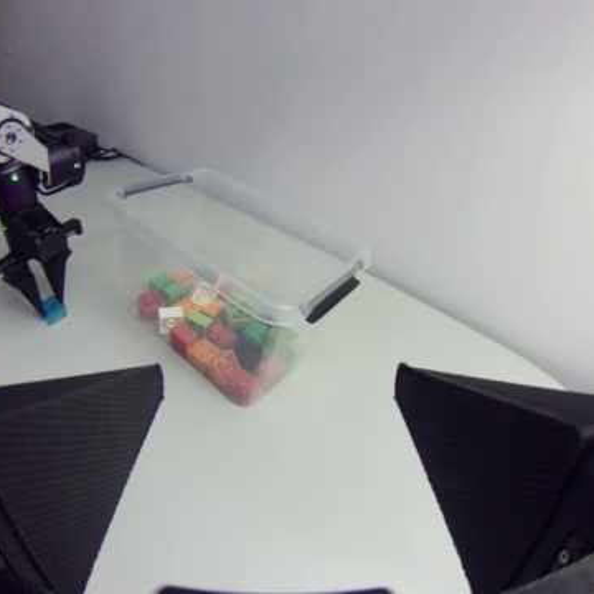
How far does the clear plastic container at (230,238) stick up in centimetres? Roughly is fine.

About 18 centimeters.

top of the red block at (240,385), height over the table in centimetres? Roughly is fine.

About 5 centimeters.

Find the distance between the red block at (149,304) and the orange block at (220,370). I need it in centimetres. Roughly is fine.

About 13 centimeters.

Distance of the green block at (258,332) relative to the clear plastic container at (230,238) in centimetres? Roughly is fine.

About 23 centimeters.

